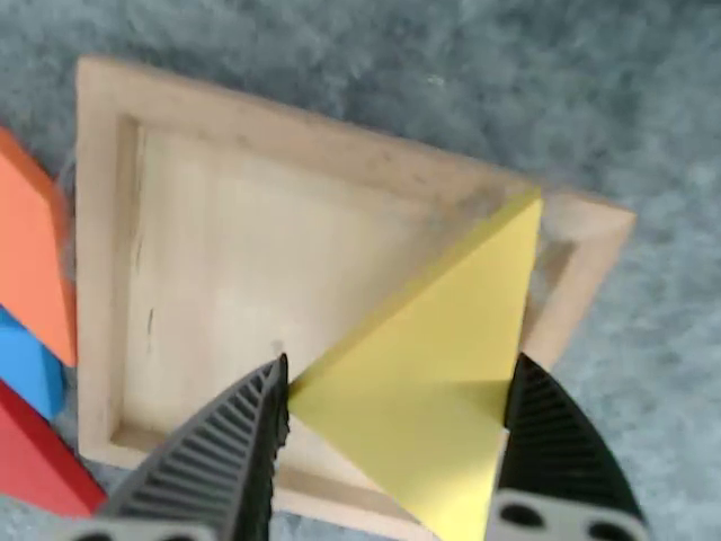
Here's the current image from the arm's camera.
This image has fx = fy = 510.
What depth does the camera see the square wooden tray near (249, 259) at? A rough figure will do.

~129 mm

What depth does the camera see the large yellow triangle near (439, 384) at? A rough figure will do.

~110 mm

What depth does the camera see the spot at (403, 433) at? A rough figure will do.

~115 mm

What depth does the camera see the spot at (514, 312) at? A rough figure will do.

~105 mm

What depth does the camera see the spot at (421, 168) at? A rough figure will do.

~107 mm

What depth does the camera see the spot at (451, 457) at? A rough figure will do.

~118 mm

